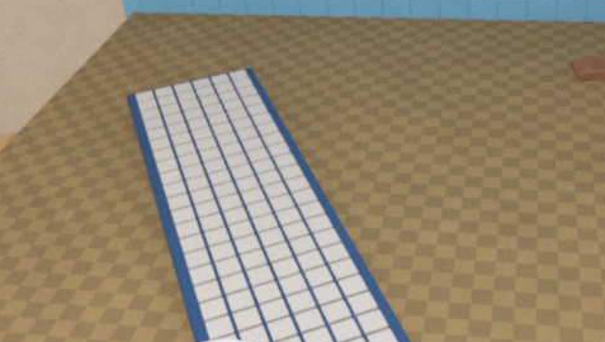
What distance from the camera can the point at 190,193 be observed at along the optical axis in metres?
0.692

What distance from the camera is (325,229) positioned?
0.636 m

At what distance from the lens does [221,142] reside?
75.1 centimetres

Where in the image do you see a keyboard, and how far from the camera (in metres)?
(263, 240), 0.632 metres

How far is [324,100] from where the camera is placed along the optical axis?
0.826 m

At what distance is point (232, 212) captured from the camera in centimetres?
66.5

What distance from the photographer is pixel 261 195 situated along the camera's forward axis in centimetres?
67.8

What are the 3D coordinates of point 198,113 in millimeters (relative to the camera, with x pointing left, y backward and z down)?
(98, -797, -55)

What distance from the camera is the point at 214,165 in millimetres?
722

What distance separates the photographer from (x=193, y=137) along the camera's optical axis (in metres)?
0.769
